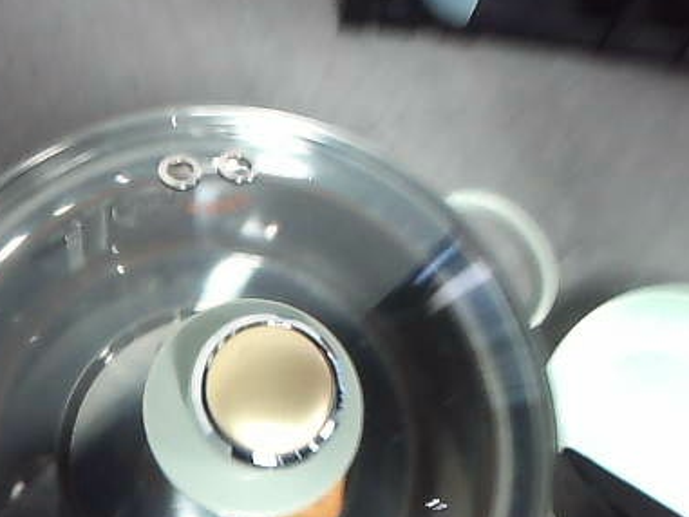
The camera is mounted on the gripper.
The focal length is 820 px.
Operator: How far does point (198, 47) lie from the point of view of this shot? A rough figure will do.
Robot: 502 millimetres
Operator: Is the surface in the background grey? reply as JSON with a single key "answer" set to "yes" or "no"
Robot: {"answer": "yes"}
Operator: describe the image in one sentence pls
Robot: A close, slightly blurry view from above of a round glass lid with a pale green and gold-topped knob, on a grey surface with a pale green rounded object to the right.
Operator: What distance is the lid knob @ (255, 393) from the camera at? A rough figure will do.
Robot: 239 millimetres
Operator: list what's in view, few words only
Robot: glass lid, knob, pale green curved handle, pale green rounded object, dark object at top
